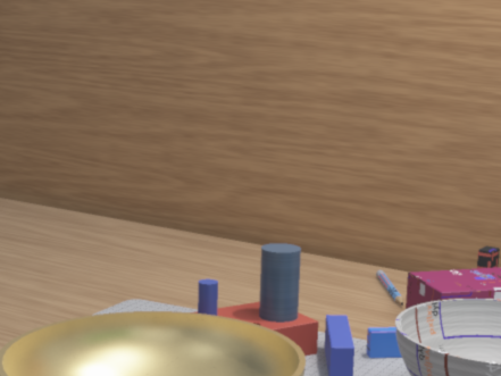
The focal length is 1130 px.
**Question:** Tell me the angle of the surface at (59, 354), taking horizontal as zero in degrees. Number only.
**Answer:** 60

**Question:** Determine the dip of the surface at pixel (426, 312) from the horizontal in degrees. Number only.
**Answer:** 82

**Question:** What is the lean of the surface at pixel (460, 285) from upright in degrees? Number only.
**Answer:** 89

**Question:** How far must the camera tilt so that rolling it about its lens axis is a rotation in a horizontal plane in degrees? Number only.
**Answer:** 79

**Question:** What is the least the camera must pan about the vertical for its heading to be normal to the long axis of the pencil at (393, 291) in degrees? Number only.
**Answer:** 85

